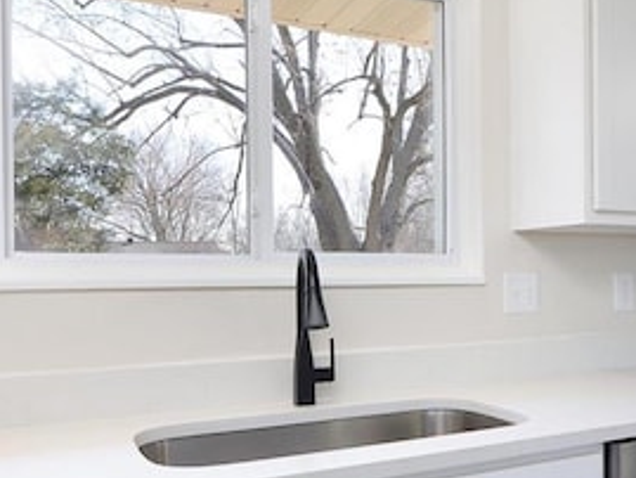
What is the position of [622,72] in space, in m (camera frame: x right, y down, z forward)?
(0.81, -0.44, 1.92)

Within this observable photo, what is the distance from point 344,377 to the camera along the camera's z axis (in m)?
1.90

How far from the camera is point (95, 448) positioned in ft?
4.60

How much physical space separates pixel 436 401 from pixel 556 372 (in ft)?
1.72

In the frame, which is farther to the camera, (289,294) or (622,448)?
(289,294)

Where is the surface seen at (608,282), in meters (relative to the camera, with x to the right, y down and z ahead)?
(0.93, 0.14, 2.27)

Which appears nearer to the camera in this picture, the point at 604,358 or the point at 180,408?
the point at 180,408

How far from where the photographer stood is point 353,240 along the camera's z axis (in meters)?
2.10

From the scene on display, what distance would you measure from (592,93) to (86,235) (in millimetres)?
1295

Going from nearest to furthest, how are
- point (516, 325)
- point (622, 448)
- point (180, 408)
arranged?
point (622, 448) → point (180, 408) → point (516, 325)

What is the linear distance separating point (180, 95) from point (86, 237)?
422 millimetres

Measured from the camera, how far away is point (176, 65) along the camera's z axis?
1.98 metres

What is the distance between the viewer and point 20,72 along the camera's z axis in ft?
6.06

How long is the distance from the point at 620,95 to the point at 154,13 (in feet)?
3.90

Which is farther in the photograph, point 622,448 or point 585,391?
point 585,391

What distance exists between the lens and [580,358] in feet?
7.11

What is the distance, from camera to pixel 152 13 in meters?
1.98

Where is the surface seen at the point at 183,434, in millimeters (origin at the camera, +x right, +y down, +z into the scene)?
(-282, 422, 1619)

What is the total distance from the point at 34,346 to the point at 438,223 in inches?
43.8

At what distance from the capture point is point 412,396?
1.87m

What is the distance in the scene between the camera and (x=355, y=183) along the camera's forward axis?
2.13m

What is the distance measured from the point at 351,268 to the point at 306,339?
1.07 feet

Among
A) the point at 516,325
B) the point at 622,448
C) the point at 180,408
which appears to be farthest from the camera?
the point at 516,325
